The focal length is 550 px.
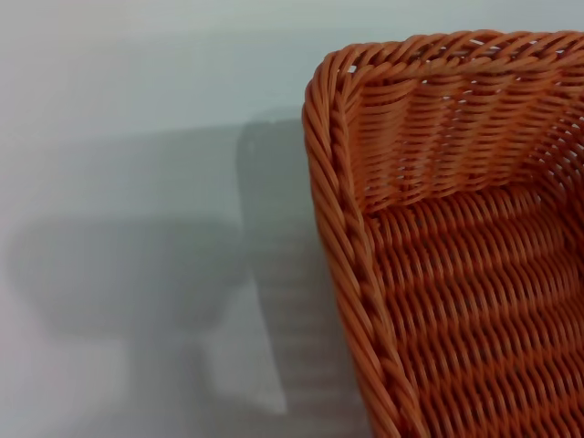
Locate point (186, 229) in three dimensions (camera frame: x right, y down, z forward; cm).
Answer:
(-5.0, 0.4, 28.0)

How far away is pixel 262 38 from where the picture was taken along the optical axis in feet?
1.121

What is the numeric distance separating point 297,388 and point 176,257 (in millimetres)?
85

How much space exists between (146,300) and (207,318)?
0.030 m

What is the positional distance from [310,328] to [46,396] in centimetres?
12.1

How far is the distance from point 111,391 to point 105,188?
0.098 m

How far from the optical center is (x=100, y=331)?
0.250m

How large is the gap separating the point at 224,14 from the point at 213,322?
192 millimetres

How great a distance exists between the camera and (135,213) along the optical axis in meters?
0.277

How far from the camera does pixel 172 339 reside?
25.6cm

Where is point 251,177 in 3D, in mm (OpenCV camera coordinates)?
(-19, -24, 301)

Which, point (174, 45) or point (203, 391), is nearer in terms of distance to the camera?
point (203, 391)

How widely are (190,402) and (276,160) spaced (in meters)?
0.135

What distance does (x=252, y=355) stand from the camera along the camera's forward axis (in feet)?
0.860

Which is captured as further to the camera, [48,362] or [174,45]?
[174,45]

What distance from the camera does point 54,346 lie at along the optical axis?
243 millimetres

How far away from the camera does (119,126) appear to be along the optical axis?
29.4 cm

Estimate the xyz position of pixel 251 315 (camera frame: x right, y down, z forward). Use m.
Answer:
(-0.017, 0.046, 0.271)

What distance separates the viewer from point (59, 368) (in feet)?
0.789

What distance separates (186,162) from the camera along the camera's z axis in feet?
0.968
